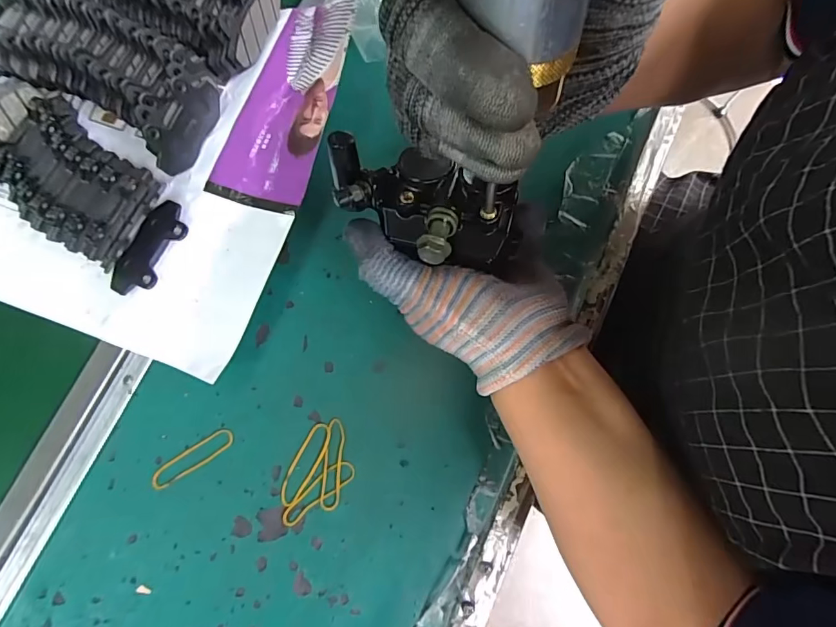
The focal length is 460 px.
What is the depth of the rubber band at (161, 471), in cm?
31.4
